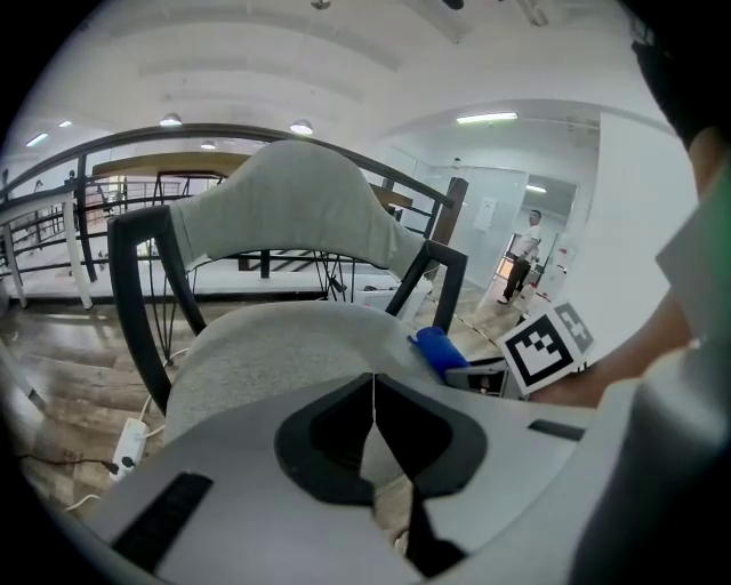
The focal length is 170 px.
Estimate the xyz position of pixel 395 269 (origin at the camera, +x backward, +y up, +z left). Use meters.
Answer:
(-0.431, 0.057, -0.069)

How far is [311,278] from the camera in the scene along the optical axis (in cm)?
126.1

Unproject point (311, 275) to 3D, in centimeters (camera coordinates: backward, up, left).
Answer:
(-129.0, 11.9, 44.2)

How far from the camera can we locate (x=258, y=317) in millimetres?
287

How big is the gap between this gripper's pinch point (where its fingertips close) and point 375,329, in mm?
230

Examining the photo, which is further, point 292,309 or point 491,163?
point 491,163

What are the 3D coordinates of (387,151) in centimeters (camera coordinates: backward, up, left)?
(-324.1, 314.5, -42.9)

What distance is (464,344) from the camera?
1.169m

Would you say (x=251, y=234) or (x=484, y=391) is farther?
(x=251, y=234)

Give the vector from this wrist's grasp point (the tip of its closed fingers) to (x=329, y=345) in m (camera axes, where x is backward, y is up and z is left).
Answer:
(-0.158, -0.034, 0.071)

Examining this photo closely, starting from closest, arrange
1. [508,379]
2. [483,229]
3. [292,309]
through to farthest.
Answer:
[508,379]
[292,309]
[483,229]

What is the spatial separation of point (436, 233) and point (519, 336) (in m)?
1.870

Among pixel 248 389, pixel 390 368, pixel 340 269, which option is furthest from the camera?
pixel 340 269

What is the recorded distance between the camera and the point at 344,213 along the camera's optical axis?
1.378ft

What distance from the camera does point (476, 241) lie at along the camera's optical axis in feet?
10.185

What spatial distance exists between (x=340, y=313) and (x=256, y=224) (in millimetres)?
270

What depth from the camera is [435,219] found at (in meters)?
1.581

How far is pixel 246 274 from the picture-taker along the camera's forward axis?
104.9 centimetres

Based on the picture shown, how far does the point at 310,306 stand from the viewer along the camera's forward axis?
36.5cm

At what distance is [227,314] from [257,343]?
4.36 inches

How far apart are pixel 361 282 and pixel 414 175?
4007 millimetres

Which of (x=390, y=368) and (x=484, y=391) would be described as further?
(x=390, y=368)

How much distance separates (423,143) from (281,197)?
4.633 meters

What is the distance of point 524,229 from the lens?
2834 millimetres

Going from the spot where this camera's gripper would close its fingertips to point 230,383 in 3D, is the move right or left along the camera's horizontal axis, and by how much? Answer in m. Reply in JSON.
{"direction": "left", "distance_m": 0.174}

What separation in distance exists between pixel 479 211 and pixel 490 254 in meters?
0.914

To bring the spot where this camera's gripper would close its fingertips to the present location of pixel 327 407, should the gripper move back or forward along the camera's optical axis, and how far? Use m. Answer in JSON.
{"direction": "back", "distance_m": 0.045}
